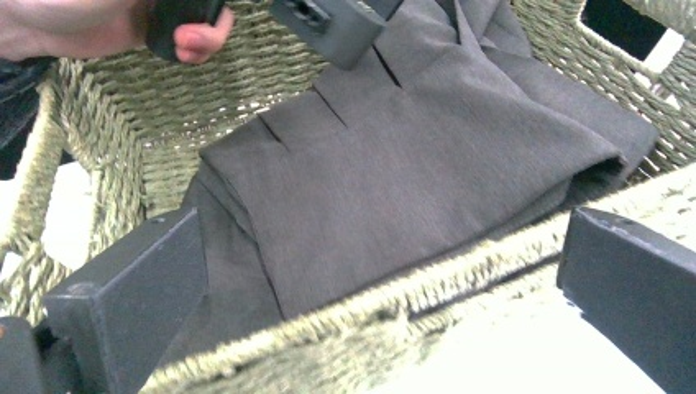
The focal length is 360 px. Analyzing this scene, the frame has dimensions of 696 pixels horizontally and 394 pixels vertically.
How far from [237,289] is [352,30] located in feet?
0.471

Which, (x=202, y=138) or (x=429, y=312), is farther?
(x=202, y=138)

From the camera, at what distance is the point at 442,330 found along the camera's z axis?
0.158m

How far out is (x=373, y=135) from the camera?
24.0 cm

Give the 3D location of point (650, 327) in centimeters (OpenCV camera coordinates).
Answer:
(5.8, 2.5, 6.8)

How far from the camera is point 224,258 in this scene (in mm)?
210

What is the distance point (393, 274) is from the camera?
171 mm

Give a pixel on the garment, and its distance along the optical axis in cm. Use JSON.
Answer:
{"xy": [427, 138], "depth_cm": 22.5}

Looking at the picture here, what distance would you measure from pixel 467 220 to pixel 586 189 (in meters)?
0.065

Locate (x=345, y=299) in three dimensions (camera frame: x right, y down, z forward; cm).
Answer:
(-0.1, 4.8, 16.7)

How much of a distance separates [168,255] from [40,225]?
0.448 feet

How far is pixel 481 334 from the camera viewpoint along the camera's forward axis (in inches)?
7.49

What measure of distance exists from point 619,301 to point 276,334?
0.087m

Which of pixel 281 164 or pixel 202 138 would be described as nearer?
pixel 281 164

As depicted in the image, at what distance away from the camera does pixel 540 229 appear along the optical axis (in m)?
0.121

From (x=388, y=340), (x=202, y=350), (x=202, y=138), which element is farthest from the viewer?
(x=202, y=138)

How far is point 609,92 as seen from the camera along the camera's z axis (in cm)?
26.8

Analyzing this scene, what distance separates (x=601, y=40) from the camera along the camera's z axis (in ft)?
0.870
